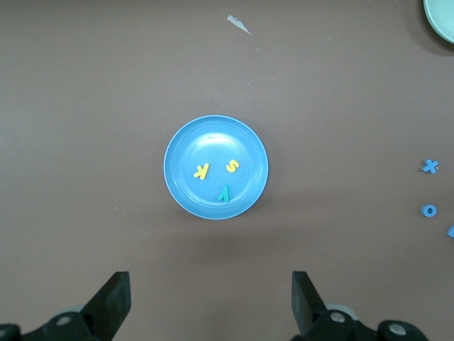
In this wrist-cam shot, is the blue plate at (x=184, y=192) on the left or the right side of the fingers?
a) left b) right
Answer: a) left
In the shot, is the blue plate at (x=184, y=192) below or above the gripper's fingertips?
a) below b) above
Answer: b) above
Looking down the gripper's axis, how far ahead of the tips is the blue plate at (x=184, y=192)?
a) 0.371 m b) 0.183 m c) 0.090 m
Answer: a) 0.371 m
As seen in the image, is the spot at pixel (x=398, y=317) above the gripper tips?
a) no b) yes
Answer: a) no
